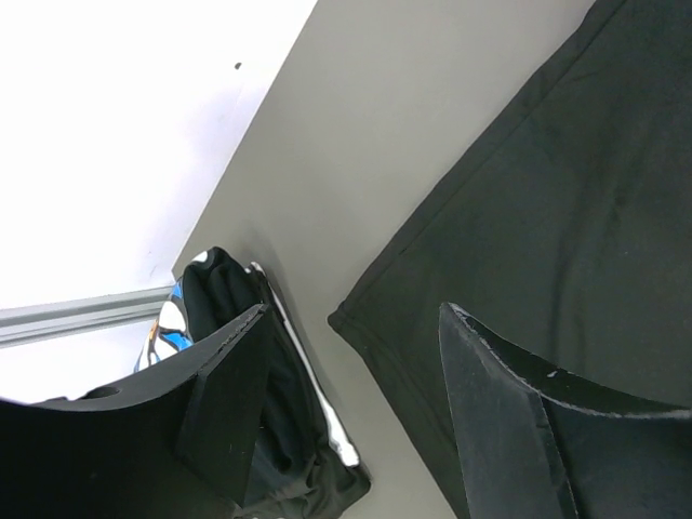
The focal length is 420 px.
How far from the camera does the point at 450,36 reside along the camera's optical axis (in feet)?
0.821

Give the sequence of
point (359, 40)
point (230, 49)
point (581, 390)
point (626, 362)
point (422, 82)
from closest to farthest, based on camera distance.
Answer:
point (581, 390) → point (626, 362) → point (422, 82) → point (359, 40) → point (230, 49)

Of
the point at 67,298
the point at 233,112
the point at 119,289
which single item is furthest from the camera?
the point at 119,289

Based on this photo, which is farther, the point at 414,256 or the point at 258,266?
the point at 258,266

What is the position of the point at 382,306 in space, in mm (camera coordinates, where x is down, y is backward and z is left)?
(32, -296, -21)

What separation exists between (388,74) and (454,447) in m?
0.250

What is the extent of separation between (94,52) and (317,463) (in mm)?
328

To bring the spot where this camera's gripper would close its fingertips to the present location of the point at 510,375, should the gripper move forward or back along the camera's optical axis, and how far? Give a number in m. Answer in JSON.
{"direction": "back", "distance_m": 0.065}

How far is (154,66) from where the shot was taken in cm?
30.2

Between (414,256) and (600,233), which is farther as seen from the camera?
(414,256)

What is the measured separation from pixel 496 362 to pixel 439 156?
0.194m

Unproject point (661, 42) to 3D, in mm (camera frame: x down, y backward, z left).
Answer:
(-94, -181, -134)

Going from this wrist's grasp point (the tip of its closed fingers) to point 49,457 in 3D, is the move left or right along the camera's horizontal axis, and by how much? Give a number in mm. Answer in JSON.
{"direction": "left", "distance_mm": 35}

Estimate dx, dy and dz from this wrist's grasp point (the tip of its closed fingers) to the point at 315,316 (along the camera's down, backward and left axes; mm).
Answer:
(28, -206, 31)

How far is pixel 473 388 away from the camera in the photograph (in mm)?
104

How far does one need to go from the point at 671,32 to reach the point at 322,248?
24.4 centimetres

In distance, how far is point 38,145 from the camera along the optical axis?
30.8 centimetres

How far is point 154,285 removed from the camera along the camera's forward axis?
1.781 feet

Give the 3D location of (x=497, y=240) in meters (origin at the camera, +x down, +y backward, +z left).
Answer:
(-0.011, -0.240, -0.083)

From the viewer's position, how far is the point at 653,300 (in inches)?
7.60

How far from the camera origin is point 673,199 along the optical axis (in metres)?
0.184

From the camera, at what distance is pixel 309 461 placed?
0.309 metres

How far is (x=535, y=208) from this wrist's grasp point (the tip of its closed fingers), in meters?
0.131

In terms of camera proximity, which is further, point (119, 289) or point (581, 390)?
point (119, 289)

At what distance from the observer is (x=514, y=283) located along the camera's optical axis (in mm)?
236

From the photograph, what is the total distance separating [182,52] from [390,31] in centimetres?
15.2
